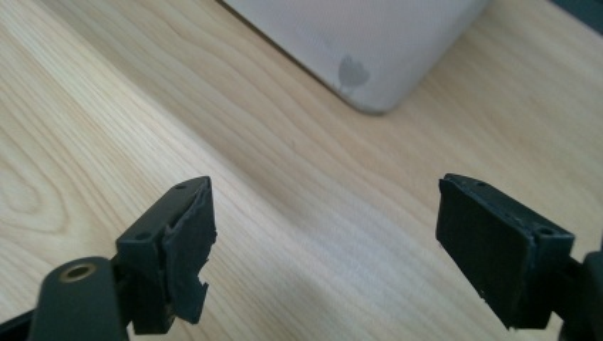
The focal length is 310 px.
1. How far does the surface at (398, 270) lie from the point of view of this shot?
It's about 15.3 centimetres away.
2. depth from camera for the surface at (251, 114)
Estimated at 17.2 centimetres.
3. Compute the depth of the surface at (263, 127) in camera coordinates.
Looks like 17.0 centimetres.
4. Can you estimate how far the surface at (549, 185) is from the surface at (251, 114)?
Looks like 20.3 centimetres.
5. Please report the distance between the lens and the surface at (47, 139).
The depth is 13.8 centimetres.
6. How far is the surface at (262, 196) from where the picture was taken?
Roughly 15.2 centimetres from the viewpoint.
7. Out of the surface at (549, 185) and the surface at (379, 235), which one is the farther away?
The surface at (549, 185).
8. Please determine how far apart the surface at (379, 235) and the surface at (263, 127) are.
8.4 centimetres
